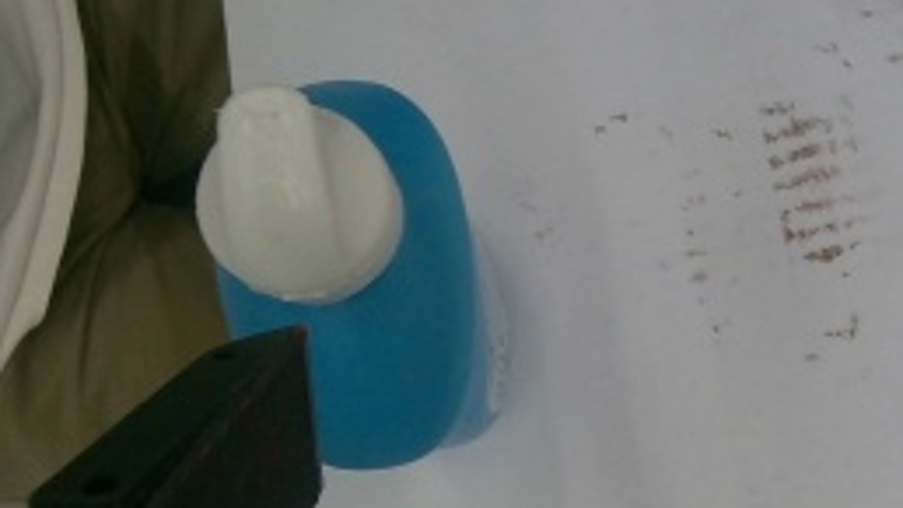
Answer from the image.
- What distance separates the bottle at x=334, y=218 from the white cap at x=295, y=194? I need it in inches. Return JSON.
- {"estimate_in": 0.3}
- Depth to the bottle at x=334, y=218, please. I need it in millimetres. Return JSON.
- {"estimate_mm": 126}
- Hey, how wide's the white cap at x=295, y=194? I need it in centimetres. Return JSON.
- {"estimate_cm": 3.4}
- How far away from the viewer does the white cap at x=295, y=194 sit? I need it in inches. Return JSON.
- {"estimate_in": 4.8}
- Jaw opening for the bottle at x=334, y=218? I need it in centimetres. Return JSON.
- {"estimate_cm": 5.0}
